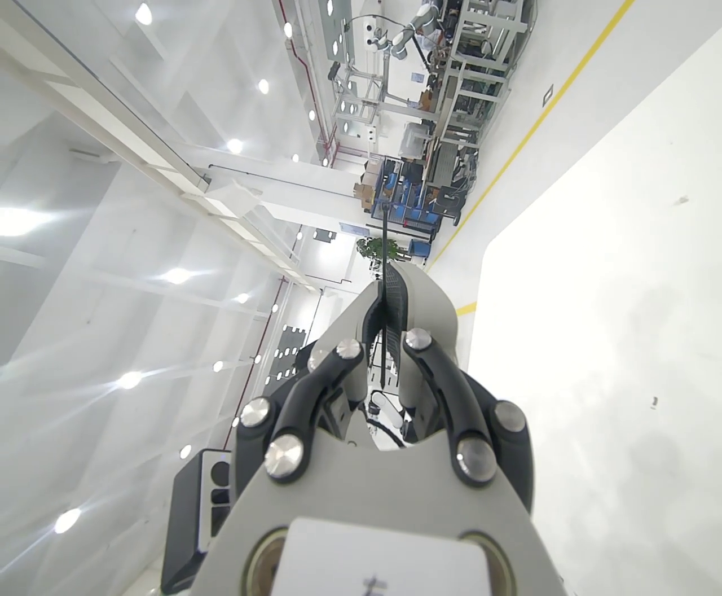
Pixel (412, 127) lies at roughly 410.1 centimetres from the camera.
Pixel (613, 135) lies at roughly 37.3 centimetres from the camera.
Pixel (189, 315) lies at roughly 486.7 centimetres from the camera.
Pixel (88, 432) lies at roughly 351.8 centimetres from the camera.
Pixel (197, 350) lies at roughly 515.0 centimetres from the camera.
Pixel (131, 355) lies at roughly 395.9 centimetres from the camera.
